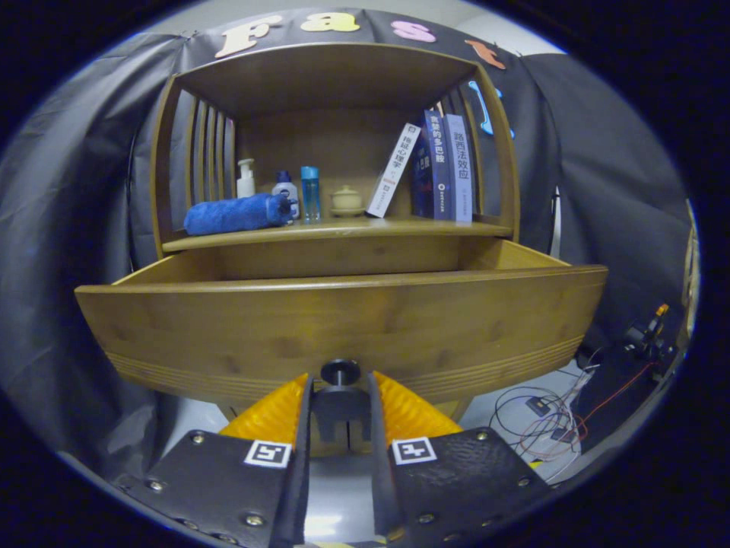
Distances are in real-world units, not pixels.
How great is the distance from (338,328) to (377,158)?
61.1 centimetres

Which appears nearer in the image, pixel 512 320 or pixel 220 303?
pixel 220 303

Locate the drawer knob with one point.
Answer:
(340, 371)

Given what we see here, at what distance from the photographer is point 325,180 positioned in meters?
0.606

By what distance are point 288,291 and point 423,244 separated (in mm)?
362

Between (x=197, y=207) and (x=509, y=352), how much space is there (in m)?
0.460

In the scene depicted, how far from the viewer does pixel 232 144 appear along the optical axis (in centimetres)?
50.0

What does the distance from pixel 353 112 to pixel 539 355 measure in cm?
73.0

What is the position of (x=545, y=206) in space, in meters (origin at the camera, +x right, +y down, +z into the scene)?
(0.747, -0.321, 0.784)

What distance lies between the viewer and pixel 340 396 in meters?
0.116

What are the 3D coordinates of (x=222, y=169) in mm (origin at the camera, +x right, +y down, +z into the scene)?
(-321, -285, 460)

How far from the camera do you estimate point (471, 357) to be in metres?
0.156

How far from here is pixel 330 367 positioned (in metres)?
0.140

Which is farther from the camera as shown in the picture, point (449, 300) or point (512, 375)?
point (512, 375)

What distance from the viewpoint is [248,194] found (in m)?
0.511

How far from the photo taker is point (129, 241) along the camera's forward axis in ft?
1.617

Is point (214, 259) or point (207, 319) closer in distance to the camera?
point (207, 319)

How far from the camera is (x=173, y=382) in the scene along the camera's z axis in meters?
0.145
